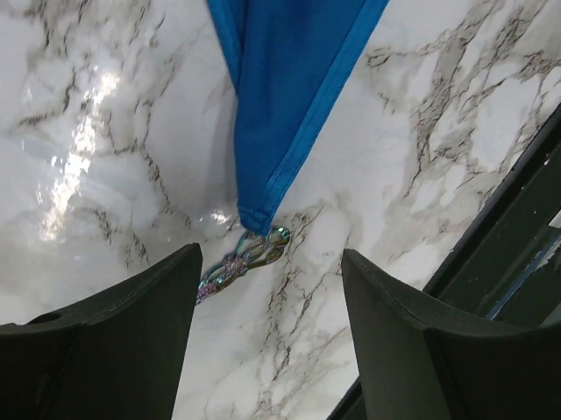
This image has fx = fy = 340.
1. Identify whichever of the spot at pixel (352, 52) and the spot at pixel (436, 170) lies farther from the camera.
spot at pixel (436, 170)
2. Could you work out the distance between the spot at pixel (439, 180) and the spot at pixel (116, 87)? (Unit: metres) Just the number.
0.179
3. Which one's nearer, the spot at pixel (299, 156) or the spot at pixel (281, 324)?
spot at pixel (299, 156)
4. the spot at pixel (503, 69) further than 0.3 m from cam
(yes/no)
no
5. What's the camera depth reading for the spot at pixel (116, 87)? (Unit: metres) Just the number.
0.139
